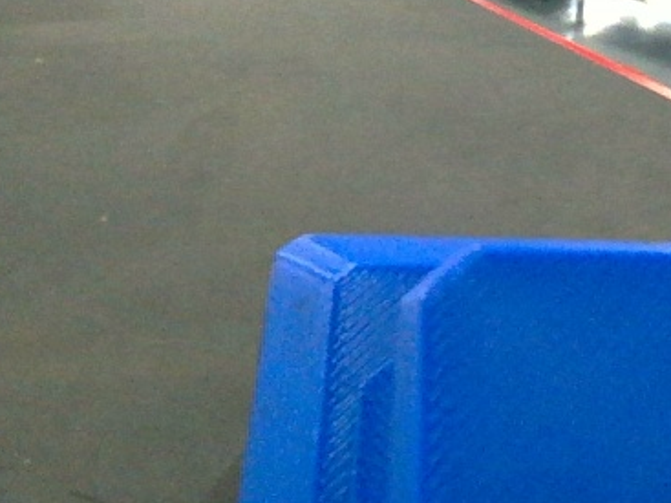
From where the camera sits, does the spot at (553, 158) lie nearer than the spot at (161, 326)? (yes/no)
No
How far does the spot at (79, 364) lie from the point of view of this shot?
43.3 centimeters
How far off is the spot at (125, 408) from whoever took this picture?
40.1 centimeters
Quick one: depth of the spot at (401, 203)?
59.2 centimeters
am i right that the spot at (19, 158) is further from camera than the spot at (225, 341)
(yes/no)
Yes
